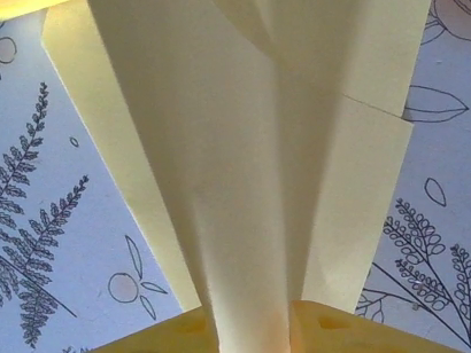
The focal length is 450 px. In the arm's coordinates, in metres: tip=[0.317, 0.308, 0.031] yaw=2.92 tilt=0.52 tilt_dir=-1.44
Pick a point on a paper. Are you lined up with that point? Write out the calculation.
Paper: pixel (265, 51)
Going straight down, the gripper lands at: (261, 323)
Gap right in the image ~ 0.002 m
Gap up in the image ~ 0.058 m
Image right, in the arm's axes = (cos(yaw), sin(yaw)) = (cos(2.92), sin(2.92)) = (-0.976, 0.220)
Image up, in the arm's axes = (-sin(yaw), cos(yaw)) = (-0.220, -0.976)
Move = gap right * image right + gap up * image up = 0.002 * (-0.976, 0.220) + 0.058 * (-0.220, -0.976) = (-0.015, -0.056) m
Target = tip + move = (0.317, 0.308) + (-0.015, -0.056) = (0.302, 0.252) m
Length of the move = sqrt((-0.015)**2 + (-0.056)**2) = 0.058 m
Lined up (within 0.02 m)? 0.058 >= 0.02, so no
